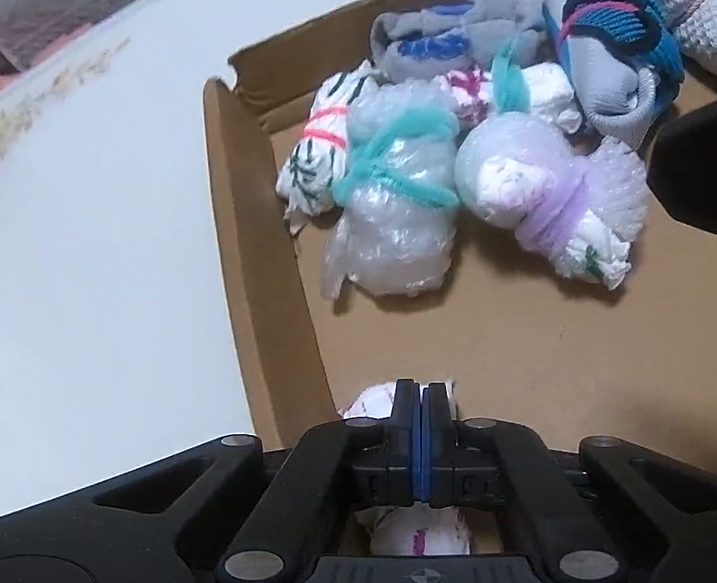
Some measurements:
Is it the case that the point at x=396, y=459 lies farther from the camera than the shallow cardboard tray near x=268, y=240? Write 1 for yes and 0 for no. 0
